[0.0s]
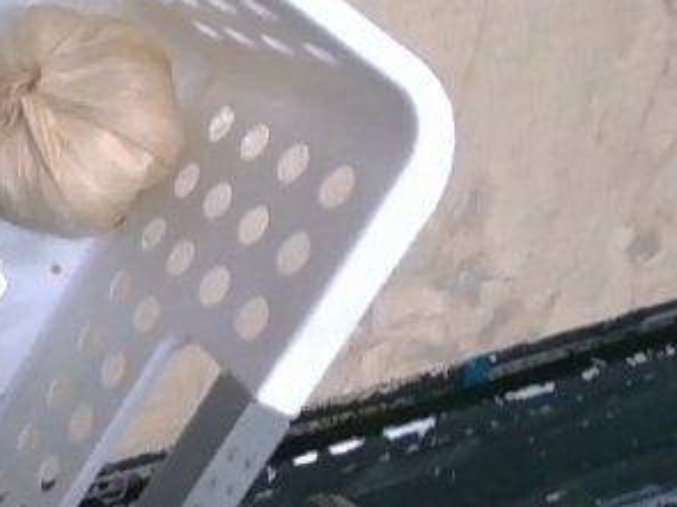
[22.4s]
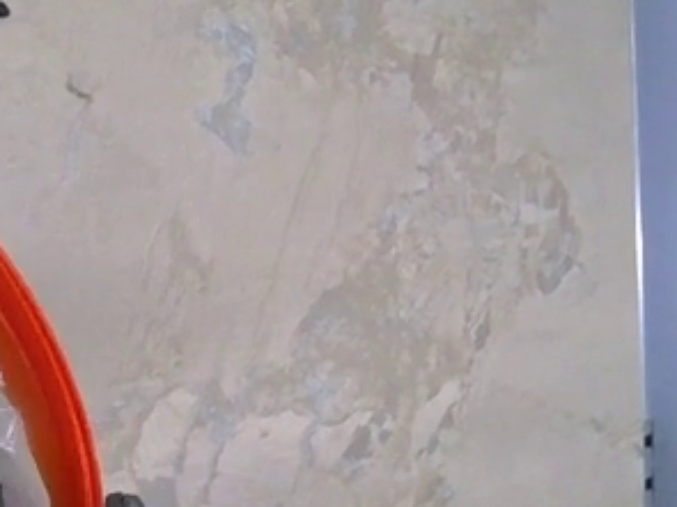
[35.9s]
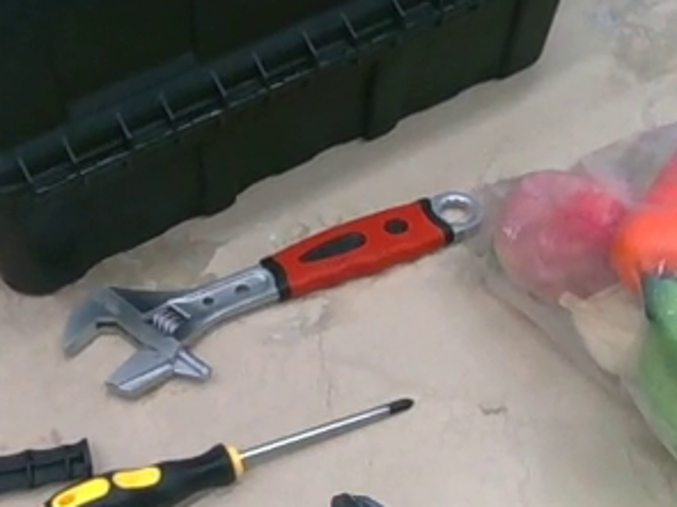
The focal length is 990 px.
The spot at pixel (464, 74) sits 680 mm from the camera.
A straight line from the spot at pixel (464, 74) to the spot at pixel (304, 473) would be 299 mm long.
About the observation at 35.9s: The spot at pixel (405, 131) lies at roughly 671 mm from the camera.
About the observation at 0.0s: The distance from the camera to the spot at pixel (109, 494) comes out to 276 mm.
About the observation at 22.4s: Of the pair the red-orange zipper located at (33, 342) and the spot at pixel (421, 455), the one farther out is the spot at pixel (421, 455).
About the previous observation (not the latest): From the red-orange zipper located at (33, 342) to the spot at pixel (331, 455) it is 374 mm.
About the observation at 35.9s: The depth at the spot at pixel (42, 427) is 511 mm.
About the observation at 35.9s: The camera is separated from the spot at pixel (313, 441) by 516 mm.
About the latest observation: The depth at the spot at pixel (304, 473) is 506 mm.
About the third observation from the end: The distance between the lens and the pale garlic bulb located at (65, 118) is 190 mm.
